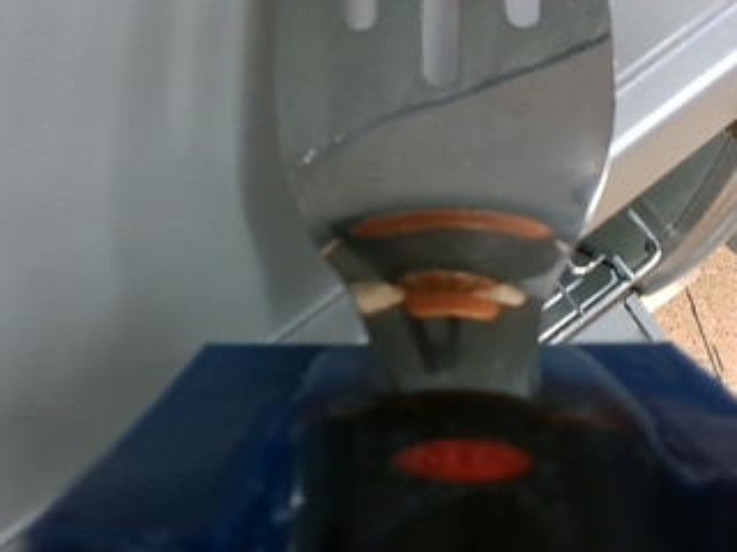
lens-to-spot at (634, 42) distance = 0.132 meters
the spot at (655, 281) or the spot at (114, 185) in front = the spot at (114, 185)
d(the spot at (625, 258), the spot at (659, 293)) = 0.072 meters
